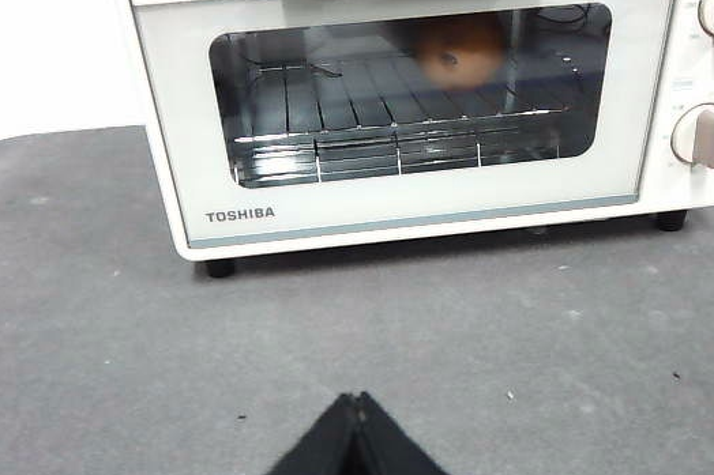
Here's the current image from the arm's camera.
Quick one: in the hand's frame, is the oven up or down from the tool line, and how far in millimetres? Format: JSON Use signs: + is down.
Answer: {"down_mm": -60}
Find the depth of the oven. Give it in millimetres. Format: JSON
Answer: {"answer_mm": 364}
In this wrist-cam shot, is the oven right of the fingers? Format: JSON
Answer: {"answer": true}
